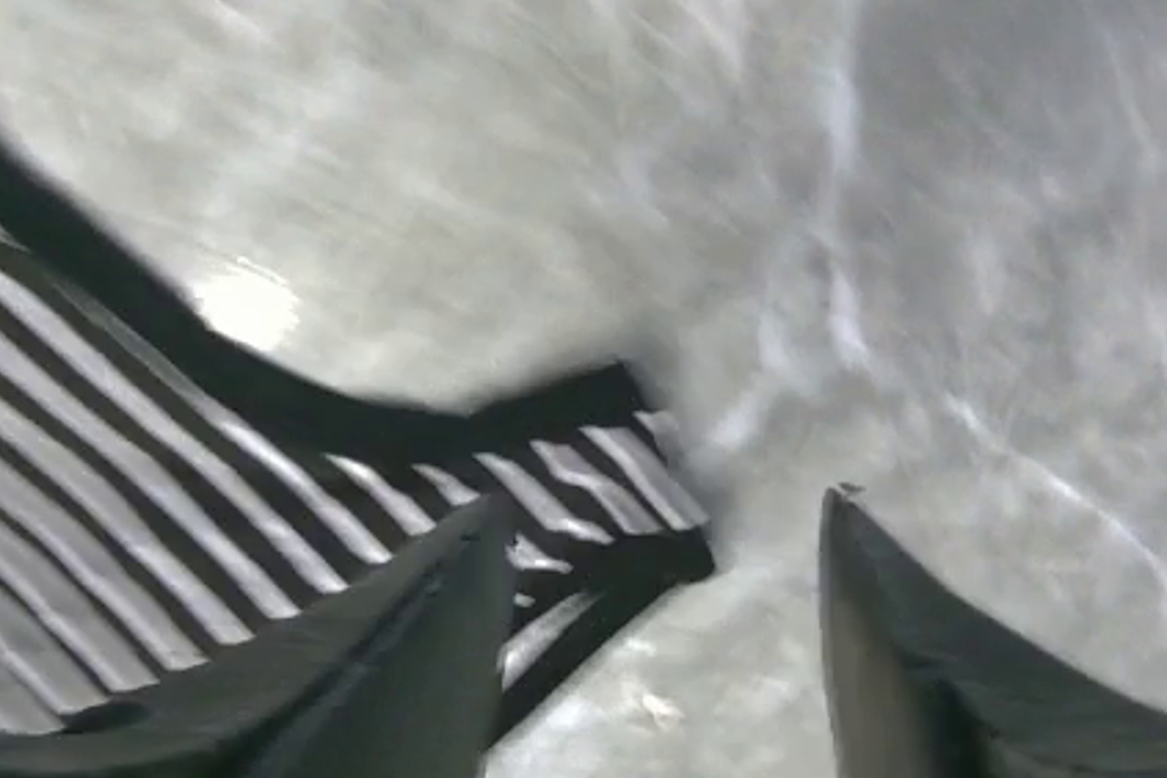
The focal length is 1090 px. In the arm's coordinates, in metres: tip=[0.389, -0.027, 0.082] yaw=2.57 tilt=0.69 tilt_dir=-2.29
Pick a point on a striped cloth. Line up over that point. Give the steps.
Striped cloth: pixel (45, 522)
Spot straight below the gripper: (635, 414)
Gap right in the image ~ -0.115 m
Gap up in the image ~ -0.018 m
Image right, in the arm's axes = (cos(yaw), sin(yaw)) = (cos(2.57), sin(2.57)) = (-0.841, 0.541)
Image up, in the arm's axes = (-sin(yaw), cos(yaw)) = (-0.541, -0.841)
Move = gap right * image right + gap up * image up = -0.115 * (-0.841, 0.541) + (-0.018) * (-0.541, -0.841) = (0.106, -0.047) m
Goal = tip + move = (0.389, -0.027) + (0.106, -0.047) = (0.495, -0.074) m
Distance to move = sqrt(0.106**2 + (-0.047)**2) = 0.116 m
Lined up to begin with (within 0.02 m)? 0.116 >= 0.02, so no
